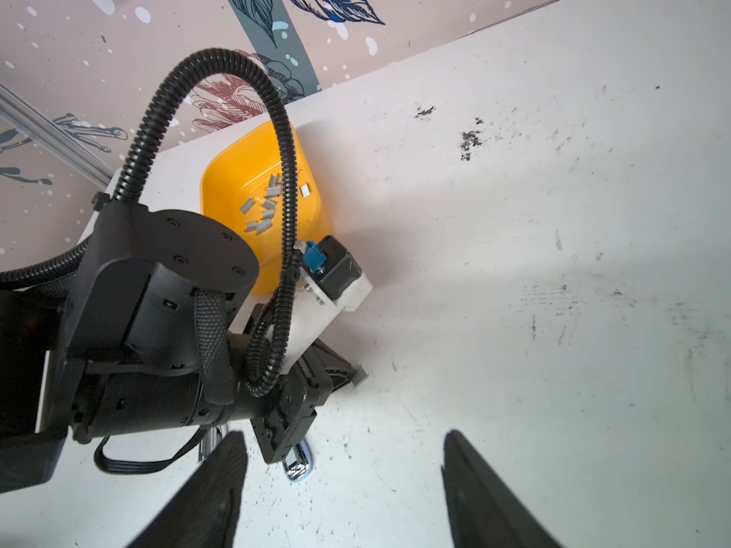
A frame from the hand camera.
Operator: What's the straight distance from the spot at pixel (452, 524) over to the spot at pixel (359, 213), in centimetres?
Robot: 34.4 centimetres
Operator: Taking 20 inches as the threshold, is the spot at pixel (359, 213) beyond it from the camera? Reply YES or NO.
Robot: NO
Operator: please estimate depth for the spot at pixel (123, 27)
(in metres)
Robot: 0.504 metres
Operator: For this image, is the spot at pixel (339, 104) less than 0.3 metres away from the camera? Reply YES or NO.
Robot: NO
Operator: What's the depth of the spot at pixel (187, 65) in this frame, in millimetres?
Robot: 127 millimetres
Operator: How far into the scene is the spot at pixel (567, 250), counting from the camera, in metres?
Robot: 0.299 metres
